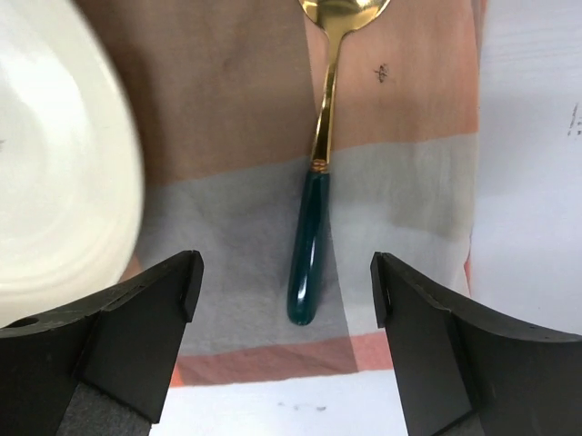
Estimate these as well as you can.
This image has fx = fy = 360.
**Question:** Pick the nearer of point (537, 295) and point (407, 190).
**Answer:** point (407, 190)

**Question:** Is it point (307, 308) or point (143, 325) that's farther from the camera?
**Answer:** point (307, 308)

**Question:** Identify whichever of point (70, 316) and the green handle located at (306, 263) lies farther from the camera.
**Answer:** the green handle located at (306, 263)

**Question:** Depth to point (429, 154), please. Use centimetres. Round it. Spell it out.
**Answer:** sixteen centimetres

